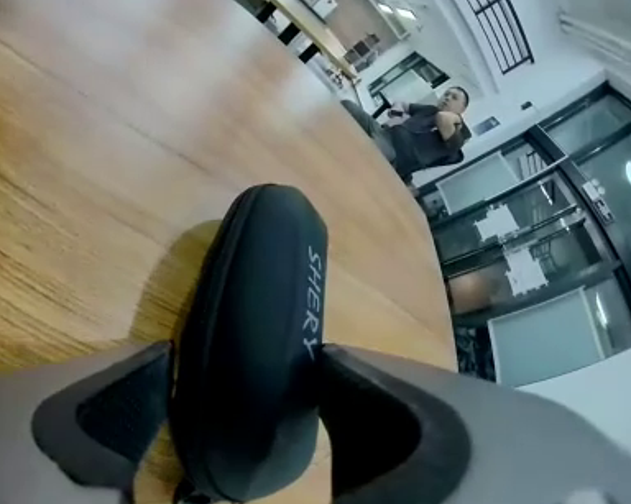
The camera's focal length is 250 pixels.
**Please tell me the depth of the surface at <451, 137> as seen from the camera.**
151.6 centimetres, roughly.

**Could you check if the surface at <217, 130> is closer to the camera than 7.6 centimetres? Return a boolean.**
false

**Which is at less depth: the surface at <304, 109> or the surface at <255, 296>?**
The surface at <255, 296> is in front.

